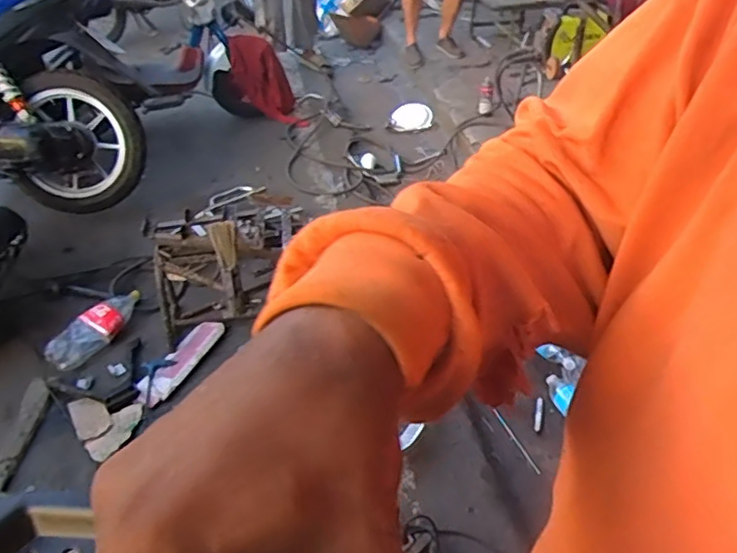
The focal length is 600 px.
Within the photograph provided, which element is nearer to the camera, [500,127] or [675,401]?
[675,401]

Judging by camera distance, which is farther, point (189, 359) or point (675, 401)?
point (189, 359)

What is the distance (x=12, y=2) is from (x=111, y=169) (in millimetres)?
591

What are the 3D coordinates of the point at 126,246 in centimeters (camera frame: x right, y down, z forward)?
(-99.2, -12.5, 246.6)

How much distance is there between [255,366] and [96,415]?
5.223 feet

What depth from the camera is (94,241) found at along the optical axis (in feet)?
7.737

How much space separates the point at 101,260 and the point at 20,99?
0.633 metres

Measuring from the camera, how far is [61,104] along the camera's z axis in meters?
2.144

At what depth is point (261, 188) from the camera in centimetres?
253.3

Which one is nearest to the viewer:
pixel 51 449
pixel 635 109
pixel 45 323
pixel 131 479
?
pixel 131 479

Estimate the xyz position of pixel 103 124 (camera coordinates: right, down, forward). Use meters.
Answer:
(-0.997, -0.571, 2.260)

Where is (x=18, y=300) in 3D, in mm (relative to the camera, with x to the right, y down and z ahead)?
(-1107, 75, 1900)

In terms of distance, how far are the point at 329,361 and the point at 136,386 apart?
163.9cm

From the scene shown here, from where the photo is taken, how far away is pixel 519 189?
11.06 inches

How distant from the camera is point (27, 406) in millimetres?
1560

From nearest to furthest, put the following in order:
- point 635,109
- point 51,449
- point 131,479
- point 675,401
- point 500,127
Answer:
1. point 131,479
2. point 675,401
3. point 635,109
4. point 51,449
5. point 500,127

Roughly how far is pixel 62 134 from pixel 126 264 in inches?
20.18

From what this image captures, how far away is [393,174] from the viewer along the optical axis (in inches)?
114.07

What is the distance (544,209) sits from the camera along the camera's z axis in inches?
11.10

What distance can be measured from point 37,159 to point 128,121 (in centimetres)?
34.9

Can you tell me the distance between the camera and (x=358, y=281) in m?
0.200

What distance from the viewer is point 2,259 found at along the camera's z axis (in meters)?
1.715
